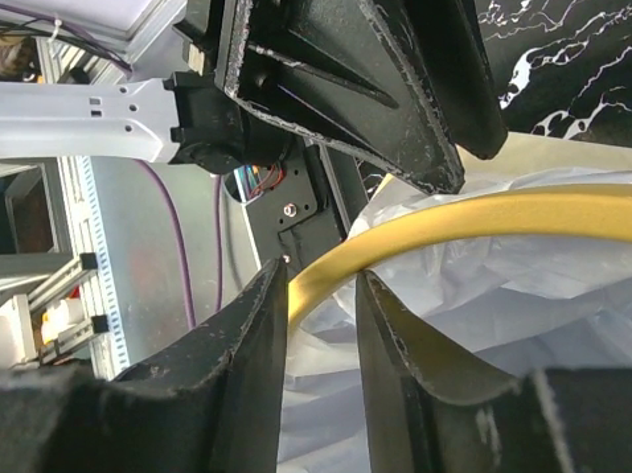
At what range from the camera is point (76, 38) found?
0.729 meters

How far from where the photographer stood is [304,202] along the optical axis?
545 millimetres

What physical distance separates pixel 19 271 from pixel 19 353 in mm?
1300

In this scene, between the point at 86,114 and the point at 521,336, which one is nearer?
the point at 521,336

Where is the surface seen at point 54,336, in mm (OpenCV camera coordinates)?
(-476, 181, 954)

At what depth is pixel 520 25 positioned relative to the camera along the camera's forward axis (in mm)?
401

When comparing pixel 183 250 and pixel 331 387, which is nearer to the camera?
pixel 331 387

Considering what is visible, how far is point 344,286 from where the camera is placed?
167 millimetres

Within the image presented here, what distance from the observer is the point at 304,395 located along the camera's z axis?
201 mm

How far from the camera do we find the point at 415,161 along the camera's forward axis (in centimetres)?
16.0

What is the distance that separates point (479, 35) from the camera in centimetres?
16.5

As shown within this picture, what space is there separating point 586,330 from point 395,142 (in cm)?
24.9

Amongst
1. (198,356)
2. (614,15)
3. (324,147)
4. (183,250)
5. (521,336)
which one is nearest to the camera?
(198,356)

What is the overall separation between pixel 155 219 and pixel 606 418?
0.762 meters

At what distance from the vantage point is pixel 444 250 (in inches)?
6.02

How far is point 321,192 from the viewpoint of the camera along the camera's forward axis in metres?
0.537

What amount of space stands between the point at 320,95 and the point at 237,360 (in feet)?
0.357

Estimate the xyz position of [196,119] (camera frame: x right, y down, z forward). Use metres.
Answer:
(-0.106, -0.104, 0.454)

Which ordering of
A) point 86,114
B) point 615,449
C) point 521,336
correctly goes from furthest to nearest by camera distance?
point 86,114, point 521,336, point 615,449

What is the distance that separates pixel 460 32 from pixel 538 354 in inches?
9.27

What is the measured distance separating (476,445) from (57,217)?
2550 mm

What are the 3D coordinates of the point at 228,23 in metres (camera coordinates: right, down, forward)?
(-0.028, -0.067, 0.159)

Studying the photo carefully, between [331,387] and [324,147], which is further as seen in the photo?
[324,147]
